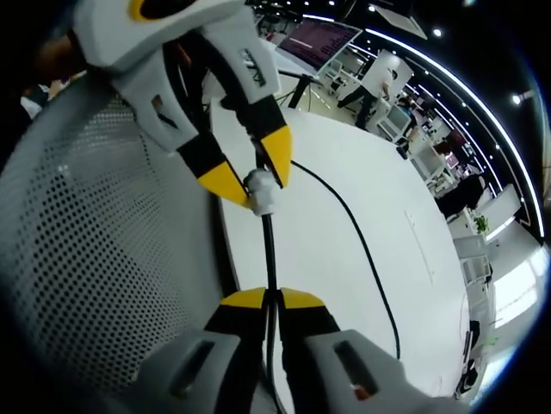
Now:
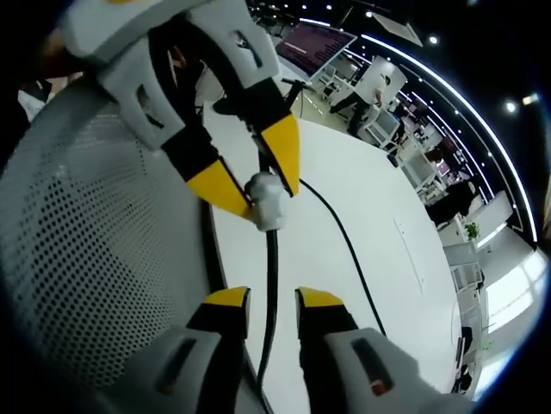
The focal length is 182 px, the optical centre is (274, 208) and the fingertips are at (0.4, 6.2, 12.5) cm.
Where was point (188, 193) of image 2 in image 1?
[195, 188]
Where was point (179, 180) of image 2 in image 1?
[191, 177]
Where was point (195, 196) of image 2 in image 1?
[202, 190]
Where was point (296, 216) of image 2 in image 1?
[304, 206]
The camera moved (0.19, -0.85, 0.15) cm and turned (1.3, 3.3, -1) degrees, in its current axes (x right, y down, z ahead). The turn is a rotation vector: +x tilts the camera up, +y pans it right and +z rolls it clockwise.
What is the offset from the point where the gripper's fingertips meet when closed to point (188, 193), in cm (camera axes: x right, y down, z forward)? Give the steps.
Match in image 1: (195, 188)
Lens distortion: small
With the camera's turn undone = (195, 188) rotated by (-1.3, -3.3, 1) degrees = (183, 190)
Parallax in x = 183 - 188 = -5 px, too small to triangulate
Depth ≈ 28.2 cm
Right of the camera ≈ -14.6 cm
Down from the camera ≈ -2.5 cm
From the fingertips = (right, down, depth) - fingertips = (-14.6, -2.5, 28.2) - (0.4, 6.2, 12.5) = (-15.0, -8.7, 15.7) cm
Between the fingers? no
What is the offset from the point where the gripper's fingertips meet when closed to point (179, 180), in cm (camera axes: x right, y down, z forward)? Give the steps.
Match in image 1: (191, 177)
Lens distortion: too large to triangulate
Depth ≈ 28.5 cm
Right of the camera ≈ -16.7 cm
Down from the camera ≈ -4.8 cm
From the fingertips = (right, down, depth) - fingertips = (-16.7, -4.8, 28.5) - (0.4, 6.2, 12.5) = (-17.1, -11.0, 16.0) cm
Between the fingers? no
